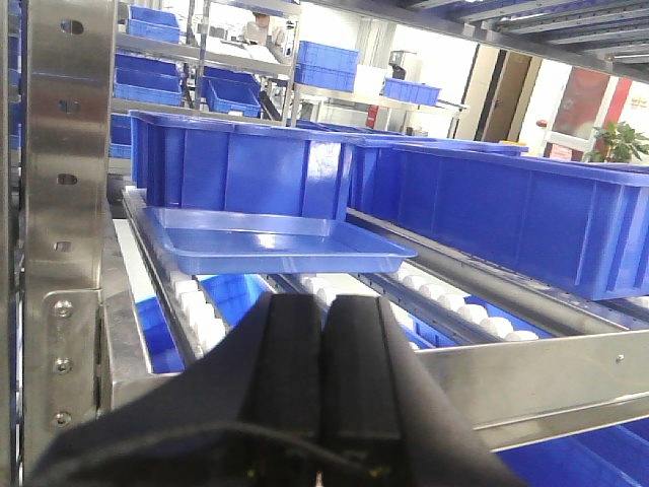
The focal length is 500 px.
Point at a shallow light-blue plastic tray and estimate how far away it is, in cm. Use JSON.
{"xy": [210, 242], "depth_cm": 66.2}
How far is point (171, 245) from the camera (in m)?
0.586
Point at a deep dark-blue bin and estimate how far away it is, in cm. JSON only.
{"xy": [193, 161], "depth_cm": 76.8}
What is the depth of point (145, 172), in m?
0.784
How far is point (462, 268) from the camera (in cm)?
75.2
